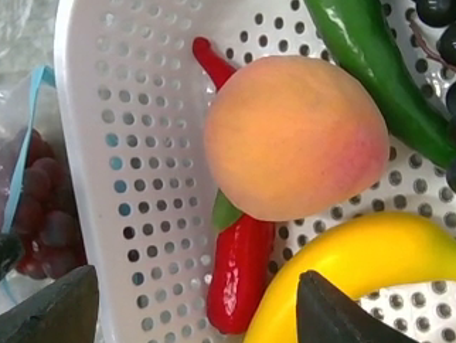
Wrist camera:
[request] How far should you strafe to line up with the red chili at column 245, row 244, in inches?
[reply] 0.8 in to the right
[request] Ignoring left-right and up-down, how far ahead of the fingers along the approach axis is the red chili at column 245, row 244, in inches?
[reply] ~3.4 in
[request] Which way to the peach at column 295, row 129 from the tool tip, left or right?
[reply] right
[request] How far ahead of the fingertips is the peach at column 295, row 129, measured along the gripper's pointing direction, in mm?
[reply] ~79 mm
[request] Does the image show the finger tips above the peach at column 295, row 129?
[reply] no
